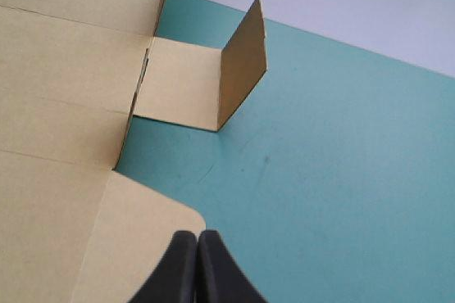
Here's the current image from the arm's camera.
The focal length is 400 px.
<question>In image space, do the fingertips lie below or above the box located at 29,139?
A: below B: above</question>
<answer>A</answer>
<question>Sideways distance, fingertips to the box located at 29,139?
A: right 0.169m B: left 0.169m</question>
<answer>B</answer>
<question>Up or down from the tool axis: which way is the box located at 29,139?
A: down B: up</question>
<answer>A</answer>
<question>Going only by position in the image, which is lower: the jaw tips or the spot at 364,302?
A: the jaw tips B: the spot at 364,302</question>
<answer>B</answer>
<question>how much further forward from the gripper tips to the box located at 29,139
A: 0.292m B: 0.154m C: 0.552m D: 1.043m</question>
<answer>A</answer>
